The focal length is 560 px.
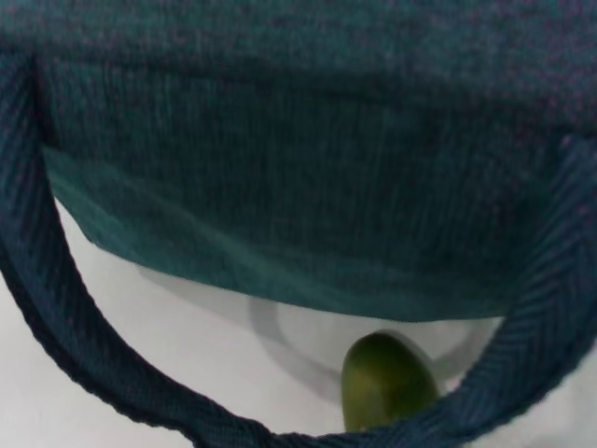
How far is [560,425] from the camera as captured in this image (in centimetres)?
25.4

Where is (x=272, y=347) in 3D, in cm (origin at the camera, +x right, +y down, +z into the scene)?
(-1.6, 6.0, 27.9)

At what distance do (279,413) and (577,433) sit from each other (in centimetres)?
13.3

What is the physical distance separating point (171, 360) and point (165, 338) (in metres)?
0.012

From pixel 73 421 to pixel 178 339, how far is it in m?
0.062

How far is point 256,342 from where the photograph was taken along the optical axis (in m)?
0.280

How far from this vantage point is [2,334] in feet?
0.958

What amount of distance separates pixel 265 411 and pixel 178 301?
0.070 metres

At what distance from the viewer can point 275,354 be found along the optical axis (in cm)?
27.7

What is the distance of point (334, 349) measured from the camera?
27.6 cm

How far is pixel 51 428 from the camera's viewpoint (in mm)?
275

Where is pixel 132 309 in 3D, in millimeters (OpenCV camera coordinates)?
(-88, 43, 291)

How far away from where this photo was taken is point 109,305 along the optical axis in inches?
11.54

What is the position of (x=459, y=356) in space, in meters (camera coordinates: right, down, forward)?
(0.073, 0.061, 0.268)

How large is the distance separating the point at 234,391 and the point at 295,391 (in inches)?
1.15

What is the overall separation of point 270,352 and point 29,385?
0.399 feet

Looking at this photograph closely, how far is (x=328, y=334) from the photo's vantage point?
0.914 ft

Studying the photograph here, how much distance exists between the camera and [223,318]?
0.936 feet
